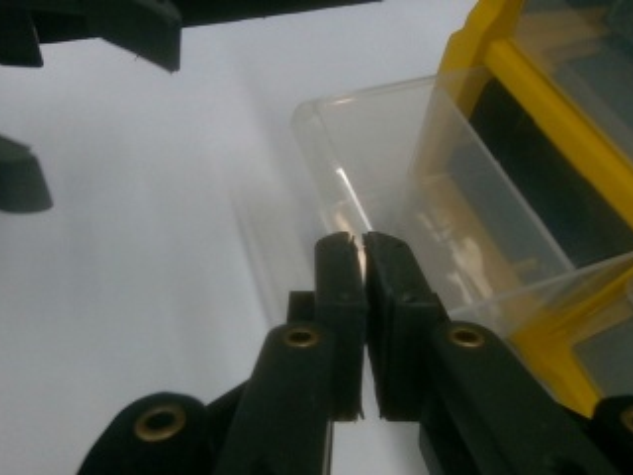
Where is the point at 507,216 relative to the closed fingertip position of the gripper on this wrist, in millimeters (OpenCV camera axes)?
(76, -16, 78)

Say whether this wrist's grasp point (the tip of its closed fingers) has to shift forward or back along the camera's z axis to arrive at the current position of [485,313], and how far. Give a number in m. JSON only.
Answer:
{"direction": "forward", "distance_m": 0.048}

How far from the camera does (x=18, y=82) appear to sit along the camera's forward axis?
350mm

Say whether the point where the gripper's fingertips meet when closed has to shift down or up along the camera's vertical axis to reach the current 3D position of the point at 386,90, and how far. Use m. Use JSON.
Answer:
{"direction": "up", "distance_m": 0.080}

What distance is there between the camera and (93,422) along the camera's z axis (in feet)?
0.709

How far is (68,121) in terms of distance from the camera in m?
0.331

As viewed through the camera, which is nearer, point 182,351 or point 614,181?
point 614,181

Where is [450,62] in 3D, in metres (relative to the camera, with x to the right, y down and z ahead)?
(0.072, -0.095, 0.231)

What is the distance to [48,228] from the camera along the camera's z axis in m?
0.278

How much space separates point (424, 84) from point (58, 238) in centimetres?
24.1

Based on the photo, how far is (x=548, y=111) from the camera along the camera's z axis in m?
0.189

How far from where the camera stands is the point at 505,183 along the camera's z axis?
186mm

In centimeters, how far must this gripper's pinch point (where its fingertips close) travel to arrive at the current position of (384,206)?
18.5

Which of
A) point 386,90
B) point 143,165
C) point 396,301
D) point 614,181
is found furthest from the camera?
point 143,165

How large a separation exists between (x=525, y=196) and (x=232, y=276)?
18.8 centimetres

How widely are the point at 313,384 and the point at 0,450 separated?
230 millimetres

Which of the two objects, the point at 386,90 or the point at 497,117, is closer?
the point at 386,90

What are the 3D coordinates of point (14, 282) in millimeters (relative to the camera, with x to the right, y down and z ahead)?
(-181, 27, 256)

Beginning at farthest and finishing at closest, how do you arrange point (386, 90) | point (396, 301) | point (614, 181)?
point (386, 90)
point (614, 181)
point (396, 301)

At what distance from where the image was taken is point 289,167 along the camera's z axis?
318 mm

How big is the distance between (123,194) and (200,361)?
0.441 ft

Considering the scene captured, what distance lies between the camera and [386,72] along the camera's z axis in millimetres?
387

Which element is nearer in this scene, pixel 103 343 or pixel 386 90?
pixel 386 90

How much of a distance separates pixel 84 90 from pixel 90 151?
0.071 m

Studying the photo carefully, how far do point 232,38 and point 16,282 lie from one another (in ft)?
0.905

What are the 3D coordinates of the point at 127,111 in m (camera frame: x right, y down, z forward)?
(-0.150, -0.100, 0.341)

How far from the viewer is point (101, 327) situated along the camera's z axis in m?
0.244
